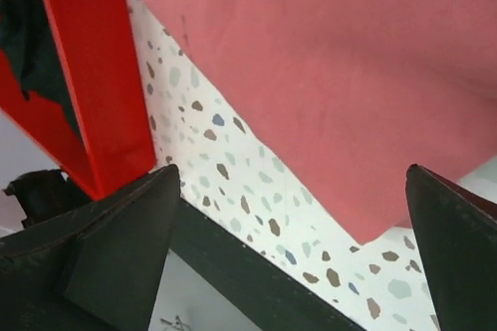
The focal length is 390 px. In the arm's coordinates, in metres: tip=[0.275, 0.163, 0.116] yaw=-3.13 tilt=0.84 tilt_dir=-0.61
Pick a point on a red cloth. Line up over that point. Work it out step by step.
Red cloth: pixel (385, 27)
Going straight down, the gripper lands at: (399, 112)
Offset right in the image ≈ -0.008 m
Offset up in the image ≈ 0.044 m
Image right, in the arm's axes = (cos(yaw), sin(yaw)) = (cos(-3.13), sin(-3.13)) = (-1.000, -0.012)
Image up, in the arm's axes = (-sin(yaw), cos(yaw)) = (0.012, -1.000)
Move = offset right × image right + offset up × image up = -0.008 × (-1.000, -0.012) + 0.044 × (0.012, -1.000) = (0.009, -0.044) m
Target = tip + move = (0.275, 0.163) + (0.009, -0.044) = (0.284, 0.119) m
Distance to move = √(0.009² + (-0.044)²) = 0.045 m
Lined up to begin with (within 0.02 m)? 0.045 ≥ 0.02, so no
